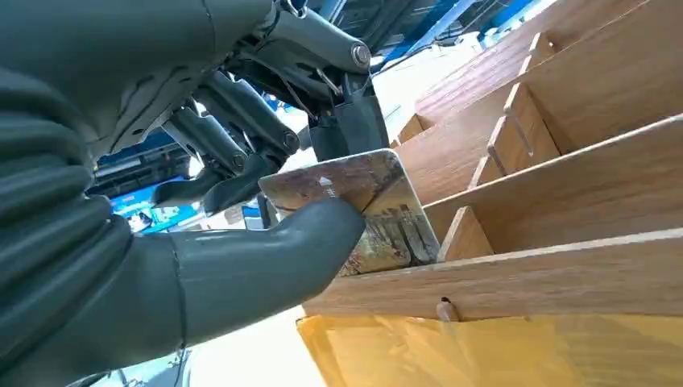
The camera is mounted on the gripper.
- Tell me if point <418, 76> is beyond 99 centimeters from the camera. Write 1 for yes and 0 for no.
- 0
- i need the depth for point <414, 75>
I need it in cm.
- 51.7 centimeters
- What's the depth to point <424, 74>, in cm?
- 52.3 centimeters
- Distance of point <418, 76> relative to point <414, 75>, in cm?
- 0.7 centimeters
